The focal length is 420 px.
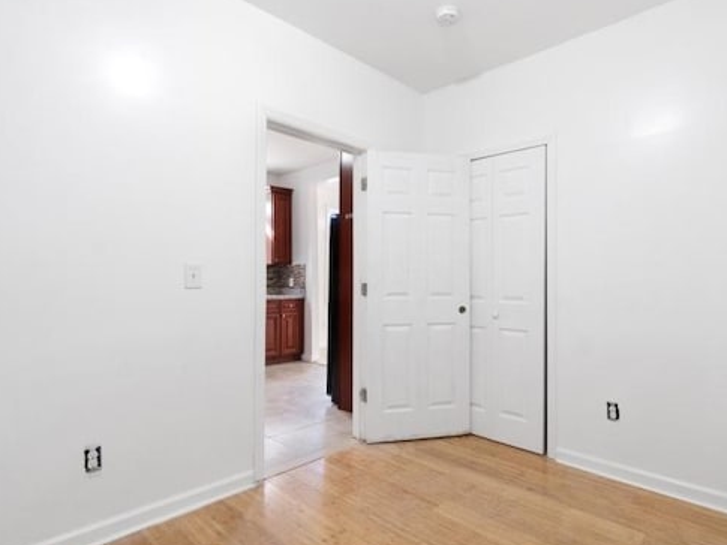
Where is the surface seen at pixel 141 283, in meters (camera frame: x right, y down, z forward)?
(-1.05, 0.06, 2.14)

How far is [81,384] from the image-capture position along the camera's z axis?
196cm

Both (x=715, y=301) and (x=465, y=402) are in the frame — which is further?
(x=465, y=402)

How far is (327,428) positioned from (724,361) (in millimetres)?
2672

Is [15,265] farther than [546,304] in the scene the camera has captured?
No

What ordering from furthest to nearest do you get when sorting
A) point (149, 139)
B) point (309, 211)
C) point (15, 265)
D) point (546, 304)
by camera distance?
1. point (309, 211)
2. point (546, 304)
3. point (149, 139)
4. point (15, 265)

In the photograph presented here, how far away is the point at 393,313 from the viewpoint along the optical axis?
3.08 m

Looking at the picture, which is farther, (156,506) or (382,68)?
(382,68)

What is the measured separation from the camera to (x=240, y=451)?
7.97ft

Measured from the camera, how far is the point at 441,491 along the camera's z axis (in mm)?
2292

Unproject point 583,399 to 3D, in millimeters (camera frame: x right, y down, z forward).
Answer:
(1435, 823, 2569)

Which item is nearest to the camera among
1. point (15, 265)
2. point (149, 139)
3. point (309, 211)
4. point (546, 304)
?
point (15, 265)

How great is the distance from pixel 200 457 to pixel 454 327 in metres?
1.88

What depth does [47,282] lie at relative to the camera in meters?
1.90

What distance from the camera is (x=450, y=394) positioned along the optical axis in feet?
10.3

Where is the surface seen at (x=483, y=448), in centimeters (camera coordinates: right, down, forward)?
(87, 127, 290)

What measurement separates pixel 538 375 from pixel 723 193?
4.95 feet

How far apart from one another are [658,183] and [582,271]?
66cm

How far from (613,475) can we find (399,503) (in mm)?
1348

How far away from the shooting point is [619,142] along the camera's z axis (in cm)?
246

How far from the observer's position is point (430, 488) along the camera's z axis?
7.64 feet

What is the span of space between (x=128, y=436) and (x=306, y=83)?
2256 mm

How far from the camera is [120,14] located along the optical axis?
2.11 meters
